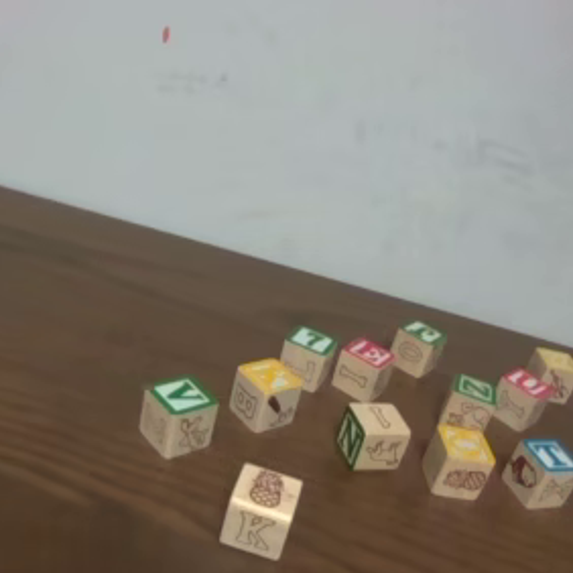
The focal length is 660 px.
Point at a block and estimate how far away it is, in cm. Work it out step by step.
Location: (177, 405)
Edges: (140, 429), (215, 404)
Size in pixels = sqrt((215 - 140)^2 + (429 - 404)^2) = 79 px
Physical size ≈ 4.6 cm
Distance from the camera = focal length * physical size / size in pixels = 660 * 4.6 / 79 = 38.4 cm
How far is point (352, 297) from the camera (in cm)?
59.9
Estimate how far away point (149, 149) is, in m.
0.59
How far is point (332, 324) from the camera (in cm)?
54.2
